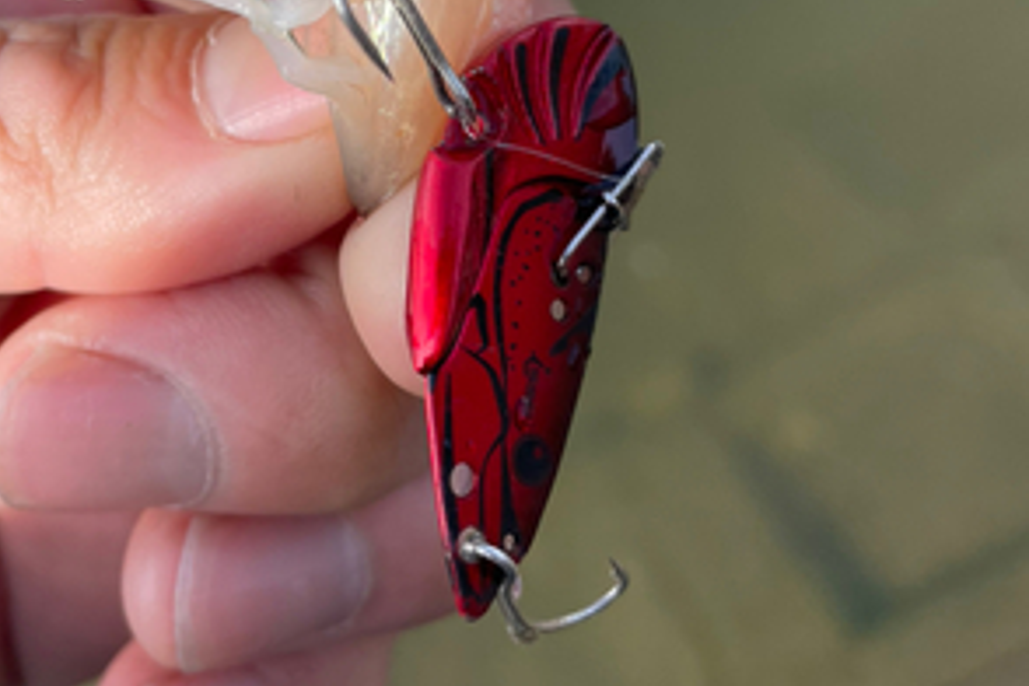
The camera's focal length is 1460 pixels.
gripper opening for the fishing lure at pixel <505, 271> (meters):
0.017
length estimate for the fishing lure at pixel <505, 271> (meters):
0.052
